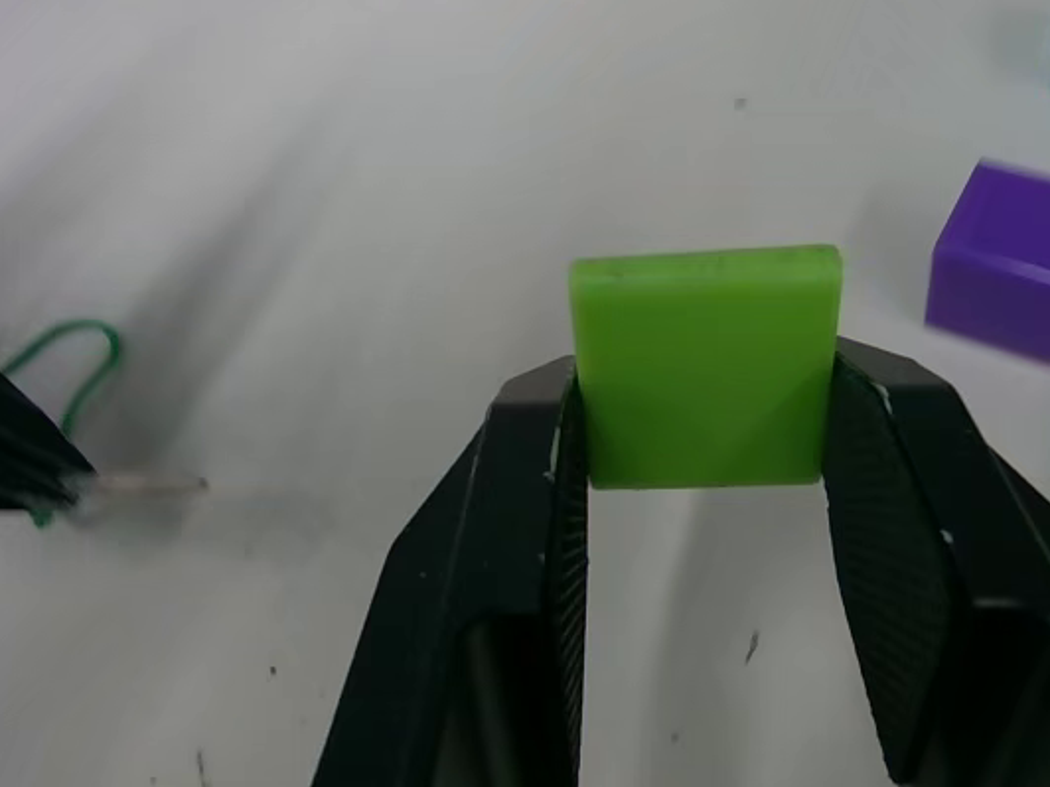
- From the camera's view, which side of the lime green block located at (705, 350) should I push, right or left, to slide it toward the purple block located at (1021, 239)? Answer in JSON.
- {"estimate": "left"}
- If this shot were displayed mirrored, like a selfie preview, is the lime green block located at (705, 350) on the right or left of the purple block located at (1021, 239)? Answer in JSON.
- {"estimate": "right"}
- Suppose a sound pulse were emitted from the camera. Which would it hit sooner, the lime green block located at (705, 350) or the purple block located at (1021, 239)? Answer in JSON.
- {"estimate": "the lime green block"}
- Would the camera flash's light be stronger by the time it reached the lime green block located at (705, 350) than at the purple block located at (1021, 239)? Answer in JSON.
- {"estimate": "yes"}
